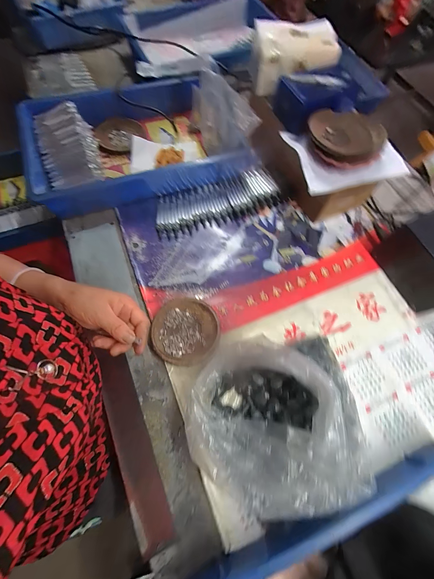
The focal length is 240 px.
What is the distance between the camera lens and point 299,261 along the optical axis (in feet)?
1.623

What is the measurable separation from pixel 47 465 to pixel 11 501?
0.108 ft

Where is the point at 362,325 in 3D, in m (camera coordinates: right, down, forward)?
(0.267, 0.067, 0.450)

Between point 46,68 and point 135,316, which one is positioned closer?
point 135,316

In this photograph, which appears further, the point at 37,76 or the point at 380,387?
the point at 37,76

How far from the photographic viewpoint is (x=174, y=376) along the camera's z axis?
0.399 m

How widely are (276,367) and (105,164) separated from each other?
1.822ft

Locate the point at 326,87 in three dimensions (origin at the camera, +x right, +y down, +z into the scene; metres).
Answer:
(0.202, -0.371, 0.450)

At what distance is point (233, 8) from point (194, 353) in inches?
37.32

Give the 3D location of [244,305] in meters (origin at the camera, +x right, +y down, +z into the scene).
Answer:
(0.051, 0.029, 0.459)

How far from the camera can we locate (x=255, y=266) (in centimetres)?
48.7

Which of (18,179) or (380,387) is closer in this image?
(380,387)

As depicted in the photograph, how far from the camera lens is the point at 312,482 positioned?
28.2 cm

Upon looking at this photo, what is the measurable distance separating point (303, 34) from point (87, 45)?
1.859 ft

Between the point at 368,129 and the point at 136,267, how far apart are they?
0.497 metres

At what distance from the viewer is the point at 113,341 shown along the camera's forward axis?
0.331 meters

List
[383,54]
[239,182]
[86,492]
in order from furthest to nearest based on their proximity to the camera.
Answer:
[383,54], [239,182], [86,492]

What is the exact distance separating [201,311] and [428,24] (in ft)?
4.754

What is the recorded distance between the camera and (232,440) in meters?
0.339

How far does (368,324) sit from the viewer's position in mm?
451

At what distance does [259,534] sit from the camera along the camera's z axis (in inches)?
12.86

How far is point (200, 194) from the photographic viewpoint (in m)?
0.545

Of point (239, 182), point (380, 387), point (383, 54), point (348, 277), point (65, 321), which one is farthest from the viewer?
point (383, 54)
